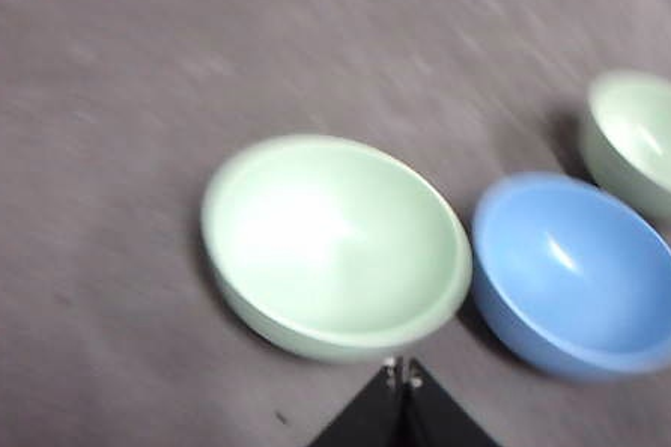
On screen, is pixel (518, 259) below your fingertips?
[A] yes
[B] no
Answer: B
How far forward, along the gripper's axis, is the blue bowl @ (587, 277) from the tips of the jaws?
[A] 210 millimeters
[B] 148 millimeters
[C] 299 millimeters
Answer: C
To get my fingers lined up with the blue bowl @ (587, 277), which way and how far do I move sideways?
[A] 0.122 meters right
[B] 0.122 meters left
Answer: A
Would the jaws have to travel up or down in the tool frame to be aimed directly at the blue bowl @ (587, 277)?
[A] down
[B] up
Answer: A
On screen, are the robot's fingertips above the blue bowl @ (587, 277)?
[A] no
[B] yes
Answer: A
